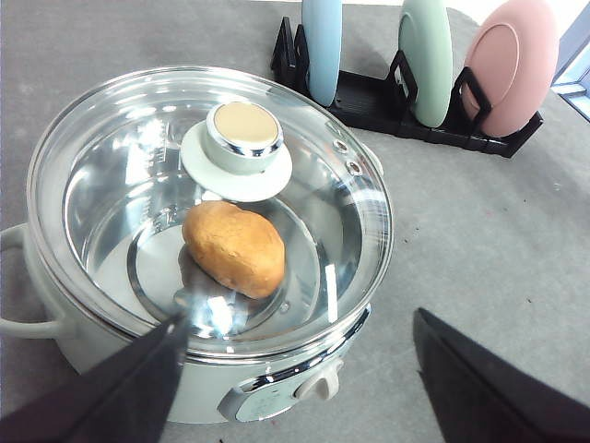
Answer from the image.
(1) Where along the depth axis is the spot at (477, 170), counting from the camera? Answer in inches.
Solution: 26.0
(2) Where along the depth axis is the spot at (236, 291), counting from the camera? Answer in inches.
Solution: 13.4
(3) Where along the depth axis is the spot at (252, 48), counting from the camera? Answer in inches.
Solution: 26.8
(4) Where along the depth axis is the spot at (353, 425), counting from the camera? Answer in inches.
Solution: 14.3
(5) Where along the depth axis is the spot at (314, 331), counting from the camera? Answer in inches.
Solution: 9.8
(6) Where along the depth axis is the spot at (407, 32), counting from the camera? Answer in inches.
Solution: 23.3
